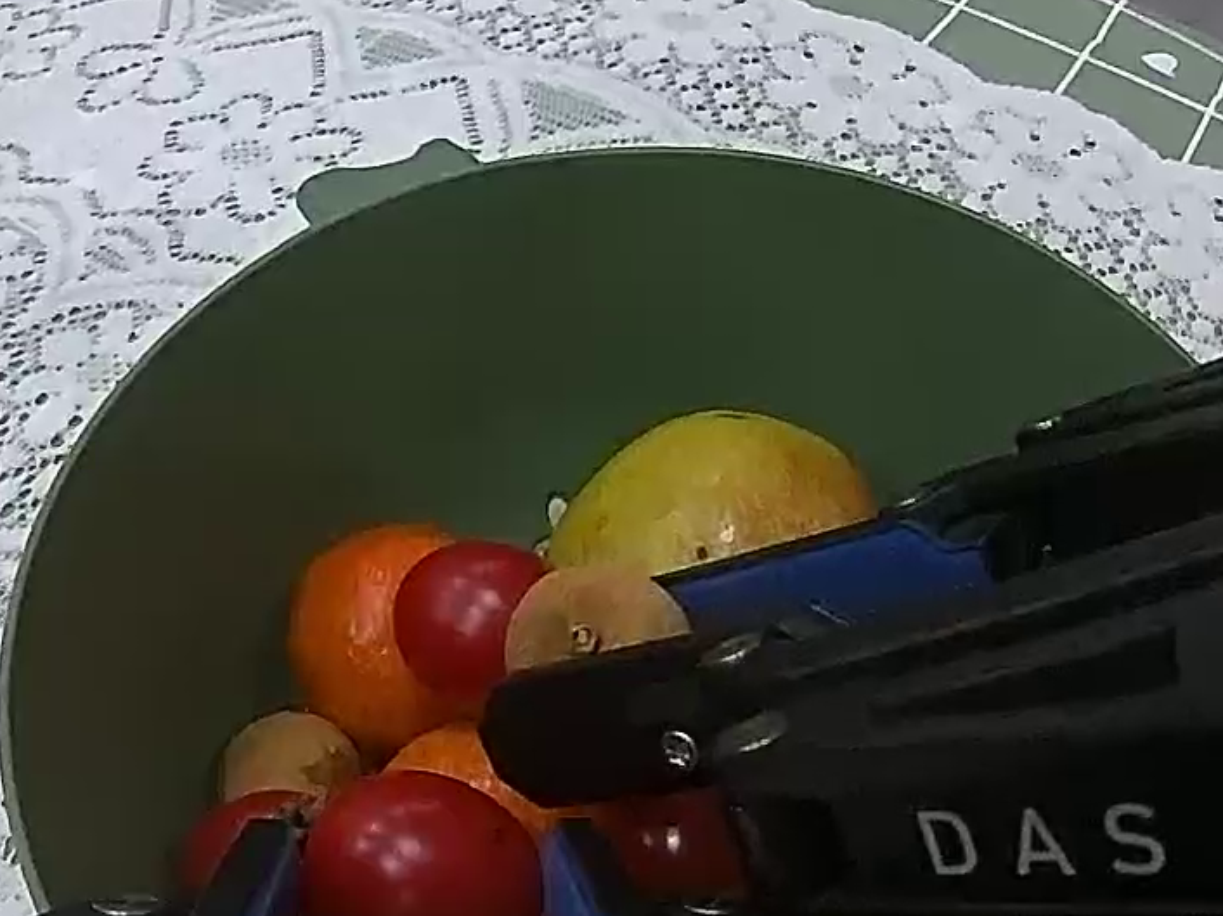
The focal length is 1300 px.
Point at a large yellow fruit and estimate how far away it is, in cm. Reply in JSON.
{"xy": [711, 487], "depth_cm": 20.8}
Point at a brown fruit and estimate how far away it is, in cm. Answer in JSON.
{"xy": [586, 612], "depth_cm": 17.1}
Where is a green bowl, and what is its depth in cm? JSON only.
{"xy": [442, 354], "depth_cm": 24.2}
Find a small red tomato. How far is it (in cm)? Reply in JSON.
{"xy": [423, 885], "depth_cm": 15.0}
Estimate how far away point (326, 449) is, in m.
0.23
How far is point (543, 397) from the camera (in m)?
0.26
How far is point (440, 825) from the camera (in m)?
0.15
